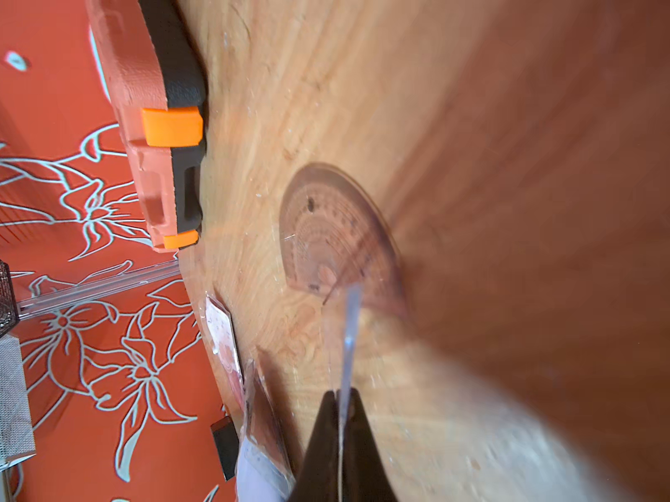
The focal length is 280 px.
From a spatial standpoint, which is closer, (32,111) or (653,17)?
(653,17)

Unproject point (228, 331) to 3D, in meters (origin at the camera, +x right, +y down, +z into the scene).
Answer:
(-0.138, 0.096, 0.370)

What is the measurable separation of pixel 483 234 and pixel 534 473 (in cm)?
6.0

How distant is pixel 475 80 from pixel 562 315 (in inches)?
2.01

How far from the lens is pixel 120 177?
19.87 inches

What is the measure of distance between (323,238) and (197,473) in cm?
86.3

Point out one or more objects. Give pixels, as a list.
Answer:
- clear triangle ruler (351, 313)

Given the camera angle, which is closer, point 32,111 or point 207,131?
point 207,131

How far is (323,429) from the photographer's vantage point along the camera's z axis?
0.250 feet

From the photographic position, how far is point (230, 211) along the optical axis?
24.7 cm

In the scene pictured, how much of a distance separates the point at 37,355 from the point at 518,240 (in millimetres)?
1017

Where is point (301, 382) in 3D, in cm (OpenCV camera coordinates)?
(-2.4, 8.8, 20.5)

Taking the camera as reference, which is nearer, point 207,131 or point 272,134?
point 272,134

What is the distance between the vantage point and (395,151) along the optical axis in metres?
0.084

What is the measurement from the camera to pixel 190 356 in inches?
32.28

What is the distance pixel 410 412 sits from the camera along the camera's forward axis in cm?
11.0

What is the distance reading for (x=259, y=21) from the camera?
5.11 inches

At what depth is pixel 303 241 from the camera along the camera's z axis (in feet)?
0.483
